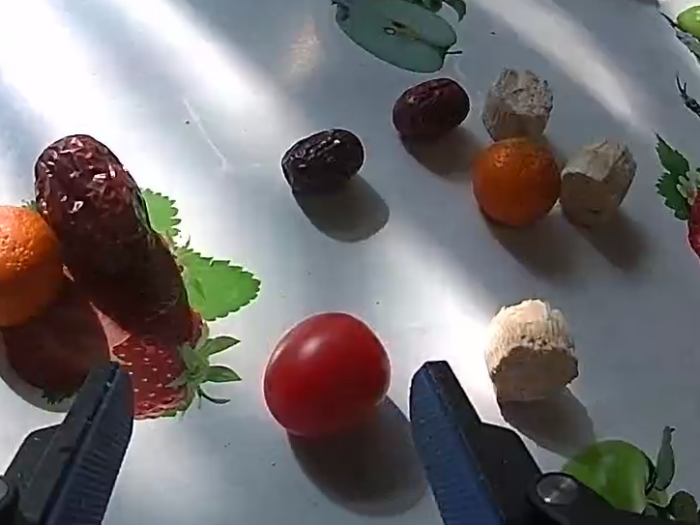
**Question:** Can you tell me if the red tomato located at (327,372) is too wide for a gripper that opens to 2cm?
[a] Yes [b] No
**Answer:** [a]

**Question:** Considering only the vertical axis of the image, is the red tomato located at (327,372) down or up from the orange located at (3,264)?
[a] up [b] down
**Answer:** [b]

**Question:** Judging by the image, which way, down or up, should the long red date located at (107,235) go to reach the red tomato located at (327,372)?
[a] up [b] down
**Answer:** [b]

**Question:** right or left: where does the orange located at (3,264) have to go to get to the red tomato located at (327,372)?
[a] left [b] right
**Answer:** [b]

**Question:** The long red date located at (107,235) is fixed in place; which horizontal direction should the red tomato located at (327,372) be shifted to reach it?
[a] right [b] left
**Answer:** [b]

